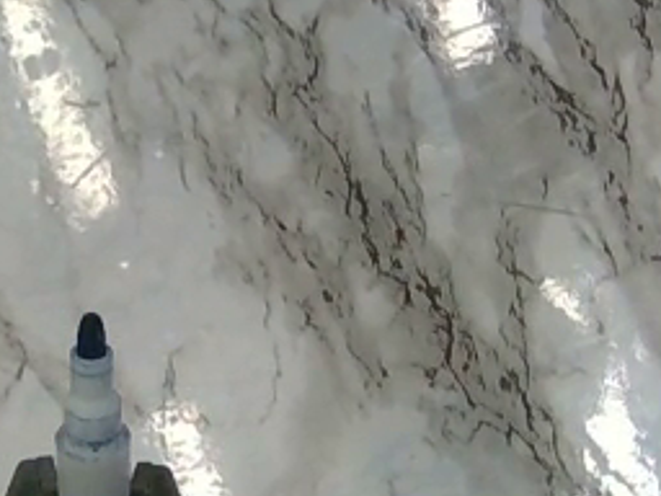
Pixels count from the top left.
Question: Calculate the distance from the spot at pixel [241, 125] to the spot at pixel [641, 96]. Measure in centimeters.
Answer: About 8.6 centimeters apart.

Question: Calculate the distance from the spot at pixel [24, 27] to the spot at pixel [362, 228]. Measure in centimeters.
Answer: About 9.5 centimeters apart.

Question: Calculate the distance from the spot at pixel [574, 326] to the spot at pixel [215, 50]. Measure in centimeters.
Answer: About 10.3 centimeters apart.

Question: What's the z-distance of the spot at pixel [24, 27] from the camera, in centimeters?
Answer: 24.4 centimeters, roughly.

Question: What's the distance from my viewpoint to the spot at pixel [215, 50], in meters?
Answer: About 0.241 meters from the camera.

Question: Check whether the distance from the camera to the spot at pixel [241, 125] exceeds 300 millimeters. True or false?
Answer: False.

